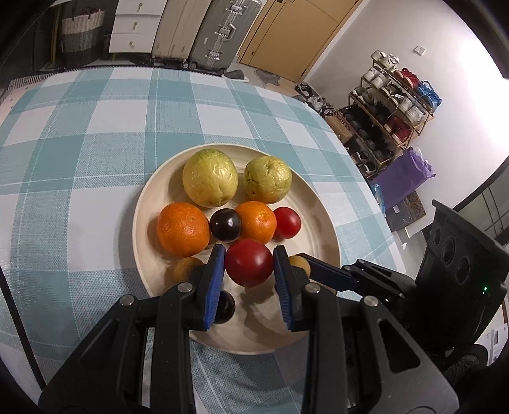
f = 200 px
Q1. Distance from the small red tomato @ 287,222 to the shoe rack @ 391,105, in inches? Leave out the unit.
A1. 65.1

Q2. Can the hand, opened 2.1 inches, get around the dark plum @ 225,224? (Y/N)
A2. Y.

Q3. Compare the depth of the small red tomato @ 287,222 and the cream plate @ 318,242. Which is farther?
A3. cream plate

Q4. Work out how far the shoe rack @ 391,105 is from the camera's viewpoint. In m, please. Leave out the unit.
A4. 1.127

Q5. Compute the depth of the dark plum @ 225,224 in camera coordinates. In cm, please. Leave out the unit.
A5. 13.5

